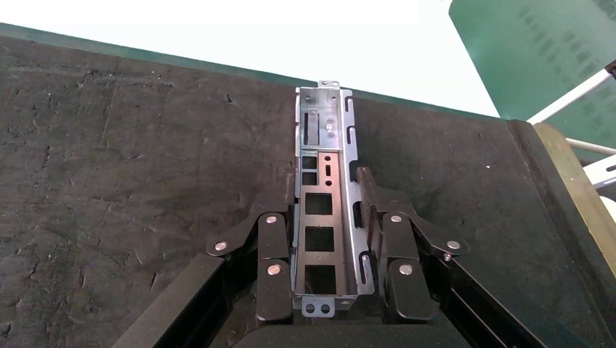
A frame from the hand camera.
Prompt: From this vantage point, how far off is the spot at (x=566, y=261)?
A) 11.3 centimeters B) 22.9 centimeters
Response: B) 22.9 centimeters

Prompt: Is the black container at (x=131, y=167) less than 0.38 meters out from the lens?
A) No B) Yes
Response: B) Yes

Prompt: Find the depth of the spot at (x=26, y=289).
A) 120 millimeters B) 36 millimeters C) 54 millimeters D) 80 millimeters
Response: A) 120 millimeters

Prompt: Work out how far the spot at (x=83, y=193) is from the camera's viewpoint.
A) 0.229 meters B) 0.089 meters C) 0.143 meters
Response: C) 0.143 meters

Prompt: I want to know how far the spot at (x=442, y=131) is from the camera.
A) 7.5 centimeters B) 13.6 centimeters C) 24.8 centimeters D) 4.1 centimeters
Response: C) 24.8 centimeters

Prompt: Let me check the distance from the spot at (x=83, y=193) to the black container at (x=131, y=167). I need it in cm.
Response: 2.3 centimeters

